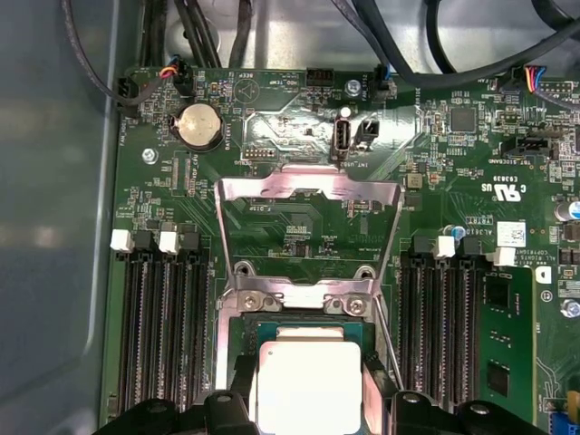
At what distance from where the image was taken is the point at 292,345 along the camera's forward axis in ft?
0.479

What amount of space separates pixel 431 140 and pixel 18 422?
194 mm

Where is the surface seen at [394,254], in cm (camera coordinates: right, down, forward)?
(4.8, 1.5, 16.3)

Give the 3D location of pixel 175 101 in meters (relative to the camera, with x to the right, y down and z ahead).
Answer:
(-0.054, -0.057, 0.170)

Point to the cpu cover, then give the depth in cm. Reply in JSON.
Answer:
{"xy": [307, 187], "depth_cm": 16.3}

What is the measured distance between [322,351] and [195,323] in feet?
0.191

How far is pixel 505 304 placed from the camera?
0.141m

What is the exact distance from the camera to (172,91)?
17.1 centimetres

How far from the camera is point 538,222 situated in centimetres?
16.3

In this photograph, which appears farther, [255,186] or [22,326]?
[255,186]

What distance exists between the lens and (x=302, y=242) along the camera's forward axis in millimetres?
165

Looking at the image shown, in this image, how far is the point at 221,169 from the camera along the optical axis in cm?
16.8

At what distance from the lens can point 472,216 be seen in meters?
0.164

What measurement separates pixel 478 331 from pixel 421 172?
0.074 meters

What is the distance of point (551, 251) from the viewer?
0.532 feet

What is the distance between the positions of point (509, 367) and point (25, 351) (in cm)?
17.5

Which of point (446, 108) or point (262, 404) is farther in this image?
point (446, 108)

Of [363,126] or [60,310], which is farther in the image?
[363,126]
